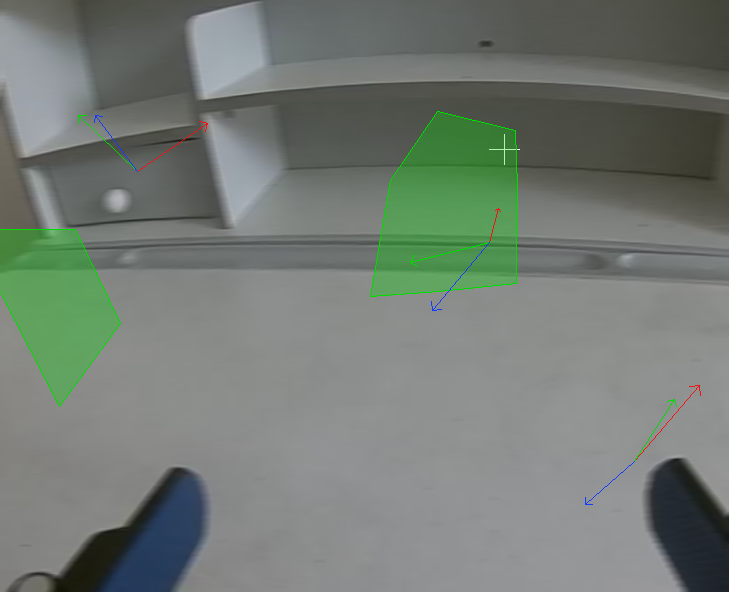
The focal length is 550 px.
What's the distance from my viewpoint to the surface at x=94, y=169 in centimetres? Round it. 51cm
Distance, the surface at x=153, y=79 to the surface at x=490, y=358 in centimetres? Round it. 52cm
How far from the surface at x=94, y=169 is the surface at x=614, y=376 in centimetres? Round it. 52cm
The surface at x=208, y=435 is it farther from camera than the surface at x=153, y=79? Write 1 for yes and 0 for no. 0
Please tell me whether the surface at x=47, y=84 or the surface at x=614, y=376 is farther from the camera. the surface at x=47, y=84
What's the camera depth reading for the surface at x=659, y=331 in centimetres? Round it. 31cm
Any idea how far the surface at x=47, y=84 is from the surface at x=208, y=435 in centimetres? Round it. 50cm
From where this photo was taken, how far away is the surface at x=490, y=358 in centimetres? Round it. 31cm
